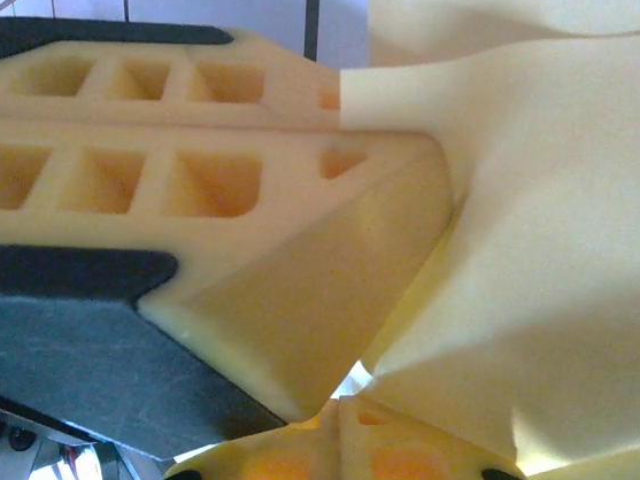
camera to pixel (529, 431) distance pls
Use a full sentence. From where the picture was taken, pixel (529, 431) is about 6.5 centimetres away.
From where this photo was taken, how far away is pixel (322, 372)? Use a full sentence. The estimated depth of pixel (322, 372) from the camera is 6.0 centimetres.
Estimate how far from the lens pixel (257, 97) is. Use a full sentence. The distance between the camera and pixel (257, 97) comes out to 6.8 centimetres.
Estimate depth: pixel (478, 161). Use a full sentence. The z-distance from the camera to pixel (478, 161) is 6.4 centimetres.
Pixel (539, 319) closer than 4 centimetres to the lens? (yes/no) no
